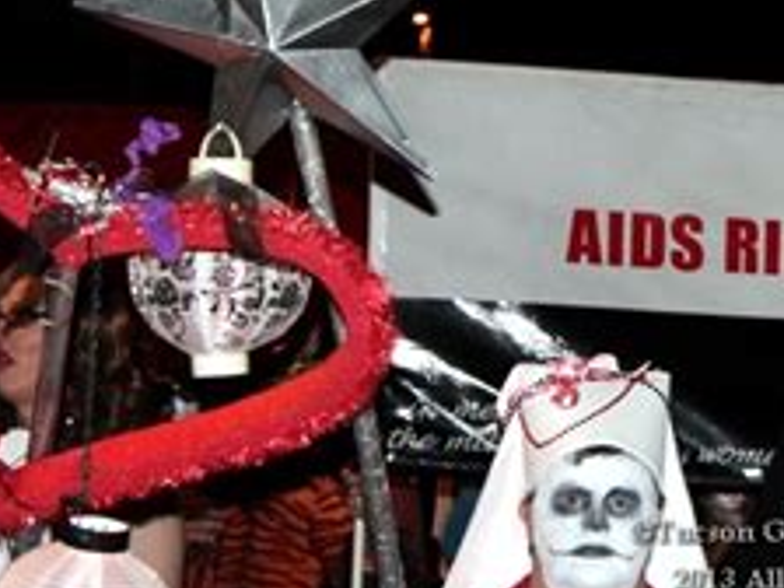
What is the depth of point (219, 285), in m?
3.916
